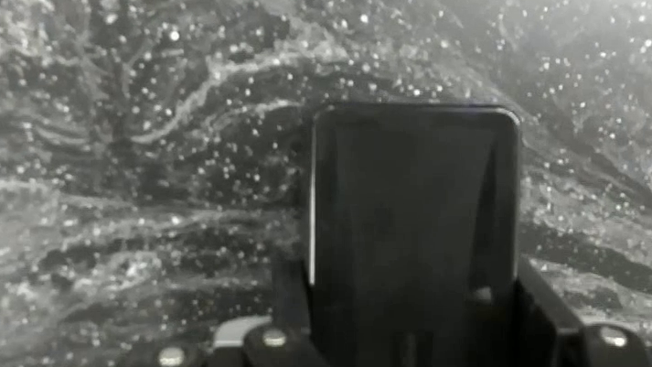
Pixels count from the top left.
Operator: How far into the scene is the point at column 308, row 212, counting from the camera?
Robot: The point at column 308, row 212 appears at a camera distance of 15.6cm.
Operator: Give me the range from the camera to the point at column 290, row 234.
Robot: The camera sees the point at column 290, row 234 at a depth of 17.6cm.
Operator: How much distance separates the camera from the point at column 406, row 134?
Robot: Relative to the camera, the point at column 406, row 134 sits at a depth of 15.4cm.
